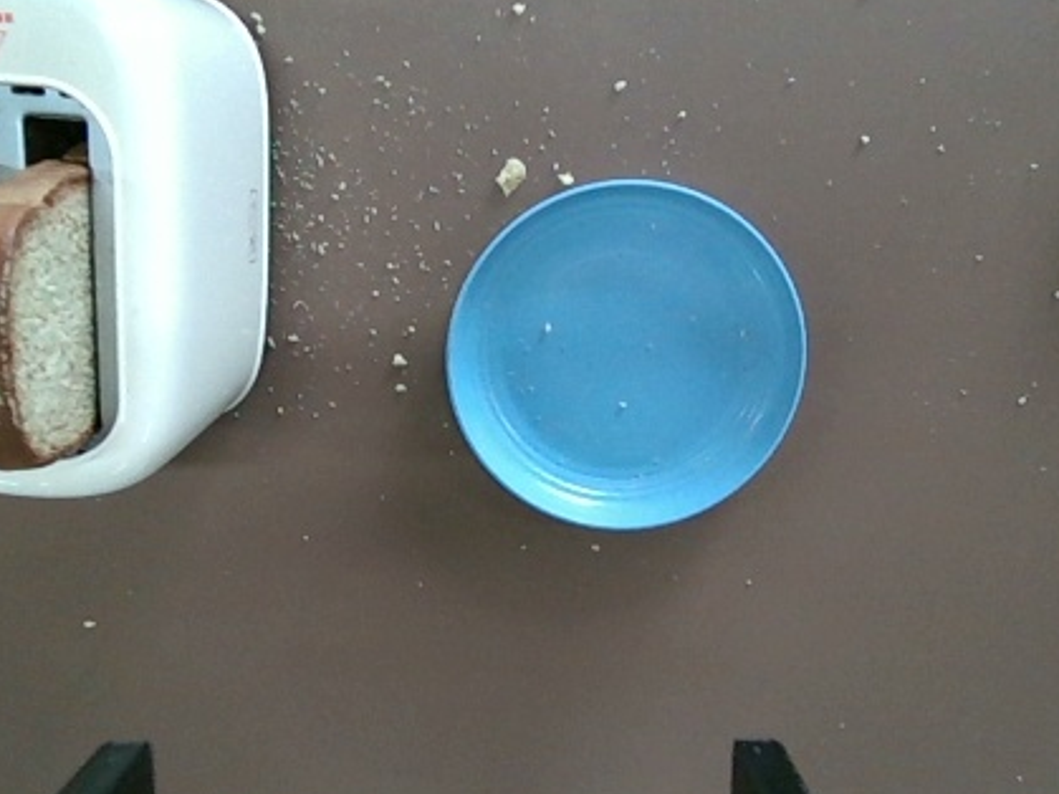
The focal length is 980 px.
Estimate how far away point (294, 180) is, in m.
0.538
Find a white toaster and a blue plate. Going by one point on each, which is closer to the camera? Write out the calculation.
White toaster: pixel (36, 51), depth ~ 36.7 cm
Blue plate: pixel (628, 355), depth ~ 55.9 cm
Compare the depths: 36.7 < 55.9
Answer: white toaster
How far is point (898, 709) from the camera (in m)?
0.626
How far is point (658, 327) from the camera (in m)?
0.554
